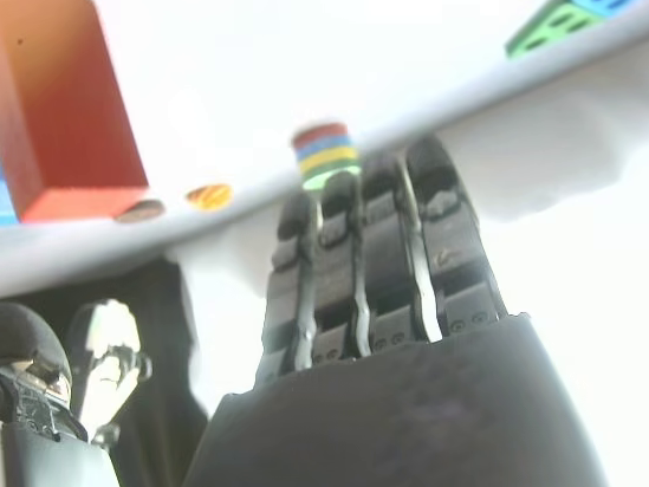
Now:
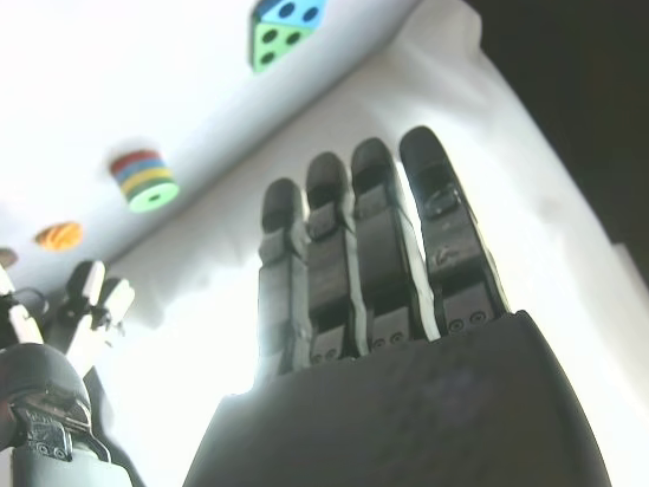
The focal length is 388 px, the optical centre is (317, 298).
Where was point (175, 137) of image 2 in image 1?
[374, 115]
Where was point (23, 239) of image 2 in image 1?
[175, 195]
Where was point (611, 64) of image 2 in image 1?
out of view
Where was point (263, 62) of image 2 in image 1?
[527, 47]
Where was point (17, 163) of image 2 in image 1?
[220, 124]
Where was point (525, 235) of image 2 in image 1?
out of view
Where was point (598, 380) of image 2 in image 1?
out of view
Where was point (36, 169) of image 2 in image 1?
[233, 132]
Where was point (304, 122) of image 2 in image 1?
[500, 115]
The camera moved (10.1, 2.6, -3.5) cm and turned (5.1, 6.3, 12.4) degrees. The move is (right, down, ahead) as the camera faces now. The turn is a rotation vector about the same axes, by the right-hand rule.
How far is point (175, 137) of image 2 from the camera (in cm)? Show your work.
Match in image 1: (374, 115)
Lens distortion: small
Without the rotation = (374, 115) rotated by (-5.1, -6.3, -12.4) degrees = (295, 153)
Disparity in x = 295 - 175 = 120 px
Pixels from centre = 295 - 317 = -22 px
Depth = (focal length · move right - pixels from centre · move ahead) / disparity = (388 · 10.1 - (-22) · (-3.5)) / 120 = (3918.8 - 77) / 120 = 3841.8 / 120 = 32.0 cm
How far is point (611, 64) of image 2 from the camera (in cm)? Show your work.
Match in image 1: out of view, so can't triangulate
Depth by eye ≈ 30.0 cm
